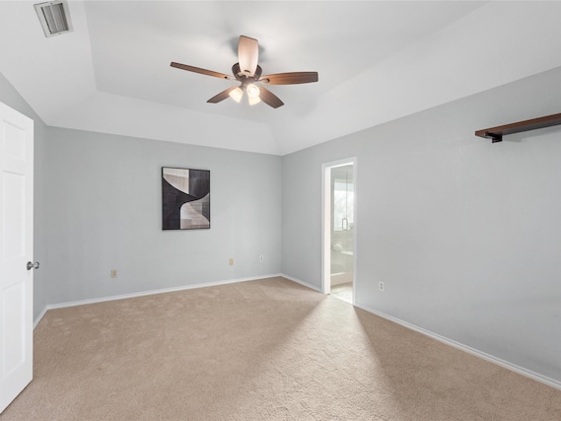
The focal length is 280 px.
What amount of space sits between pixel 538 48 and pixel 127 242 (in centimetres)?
511

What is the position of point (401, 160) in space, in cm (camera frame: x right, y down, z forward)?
(146, -61, 335)

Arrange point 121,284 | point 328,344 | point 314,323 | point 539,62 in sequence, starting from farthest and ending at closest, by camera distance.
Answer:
point 121,284 > point 314,323 > point 328,344 > point 539,62

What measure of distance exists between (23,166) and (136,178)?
222 cm

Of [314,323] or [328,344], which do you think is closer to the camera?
[328,344]

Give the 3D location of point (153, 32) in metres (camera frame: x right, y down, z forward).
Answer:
(-1.09, -1.54, 2.44)

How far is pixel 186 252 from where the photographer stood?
15.6ft

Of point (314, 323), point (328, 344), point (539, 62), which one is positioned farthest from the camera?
point (314, 323)

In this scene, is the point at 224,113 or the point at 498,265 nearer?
the point at 498,265

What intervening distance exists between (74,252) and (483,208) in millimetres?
5009

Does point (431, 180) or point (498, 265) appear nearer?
point (498, 265)

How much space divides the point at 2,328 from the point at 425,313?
368cm

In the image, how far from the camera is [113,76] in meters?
3.28

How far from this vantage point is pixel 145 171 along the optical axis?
443 centimetres

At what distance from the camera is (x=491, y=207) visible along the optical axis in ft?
8.31

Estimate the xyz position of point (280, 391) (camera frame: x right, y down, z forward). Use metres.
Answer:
(0.00, 1.36, 2.10)

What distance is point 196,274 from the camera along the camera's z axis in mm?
4841

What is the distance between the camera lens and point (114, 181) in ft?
13.9

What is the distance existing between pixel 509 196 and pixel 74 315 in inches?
195

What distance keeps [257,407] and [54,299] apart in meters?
3.49

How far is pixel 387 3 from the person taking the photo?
2.03m

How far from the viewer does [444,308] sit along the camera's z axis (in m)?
2.89

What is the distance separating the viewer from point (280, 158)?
5.68 metres
